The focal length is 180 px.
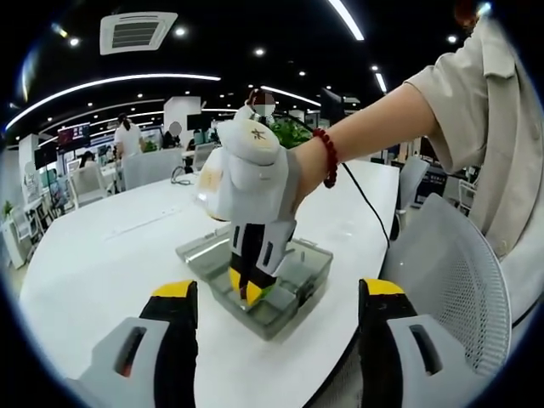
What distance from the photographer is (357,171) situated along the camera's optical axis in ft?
3.76

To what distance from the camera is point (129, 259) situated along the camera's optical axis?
0.28 meters

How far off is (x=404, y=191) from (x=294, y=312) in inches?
51.38

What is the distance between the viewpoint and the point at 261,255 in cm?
17.5

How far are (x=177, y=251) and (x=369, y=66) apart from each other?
194.82 inches

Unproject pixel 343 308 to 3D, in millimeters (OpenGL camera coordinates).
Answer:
(95, -150, -208)

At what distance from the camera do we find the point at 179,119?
452.2 centimetres

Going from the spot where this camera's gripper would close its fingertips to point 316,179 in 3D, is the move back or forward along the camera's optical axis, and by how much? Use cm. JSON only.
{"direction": "forward", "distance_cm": 5.6}

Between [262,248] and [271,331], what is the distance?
0.321 ft

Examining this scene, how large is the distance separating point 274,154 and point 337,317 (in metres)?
0.22

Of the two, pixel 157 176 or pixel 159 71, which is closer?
pixel 157 176

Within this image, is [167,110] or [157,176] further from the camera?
[167,110]

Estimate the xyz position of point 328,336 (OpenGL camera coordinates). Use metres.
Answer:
(0.065, -0.165, -0.170)

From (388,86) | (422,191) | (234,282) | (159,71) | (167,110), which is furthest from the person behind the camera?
(167,110)

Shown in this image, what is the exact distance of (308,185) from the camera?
16.8cm

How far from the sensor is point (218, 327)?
181 mm

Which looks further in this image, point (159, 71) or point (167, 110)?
point (167, 110)

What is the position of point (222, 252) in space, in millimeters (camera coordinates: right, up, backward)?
(-95, -87, -296)

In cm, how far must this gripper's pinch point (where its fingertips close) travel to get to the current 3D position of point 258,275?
6.7

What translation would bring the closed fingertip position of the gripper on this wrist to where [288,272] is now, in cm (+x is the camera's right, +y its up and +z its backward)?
(1.7, -5.9, -17.2)

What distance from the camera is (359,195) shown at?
66.7cm

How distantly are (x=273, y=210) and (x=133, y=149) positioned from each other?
237.1 cm

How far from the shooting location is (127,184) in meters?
0.83

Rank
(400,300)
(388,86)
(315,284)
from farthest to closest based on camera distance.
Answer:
(388,86), (315,284), (400,300)

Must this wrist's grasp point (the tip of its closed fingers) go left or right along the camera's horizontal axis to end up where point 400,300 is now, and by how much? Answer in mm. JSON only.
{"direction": "right", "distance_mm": 63}

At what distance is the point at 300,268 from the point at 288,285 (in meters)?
0.05

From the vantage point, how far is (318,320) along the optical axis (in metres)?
0.20
